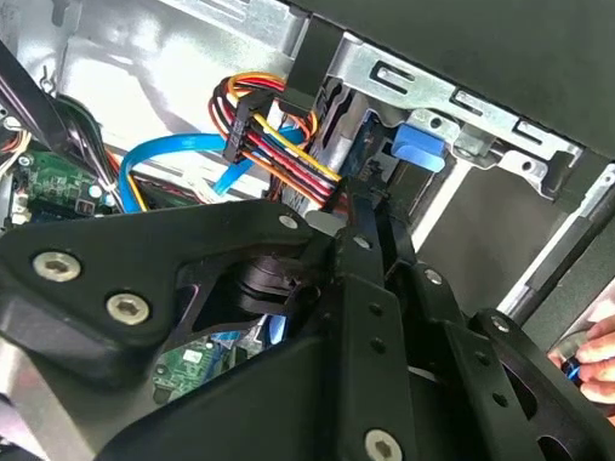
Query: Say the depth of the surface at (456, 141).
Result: 15.4 cm
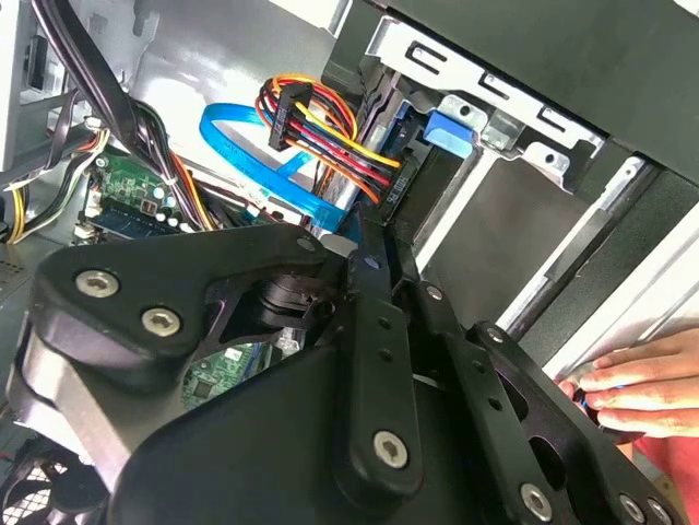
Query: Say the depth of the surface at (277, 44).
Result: 27.8 cm
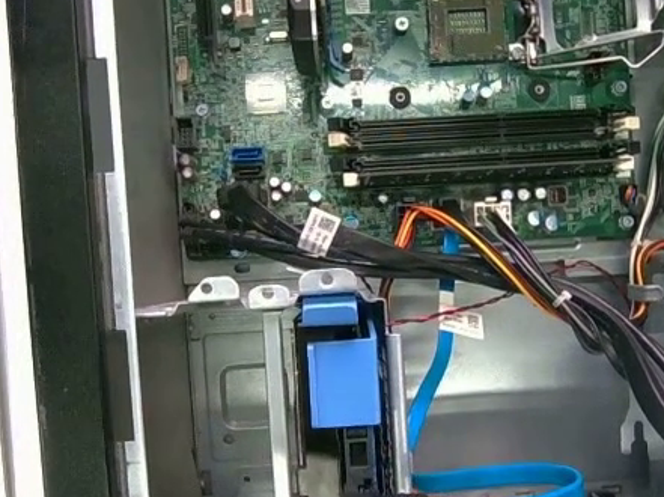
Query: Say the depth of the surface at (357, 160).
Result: 31.0 cm
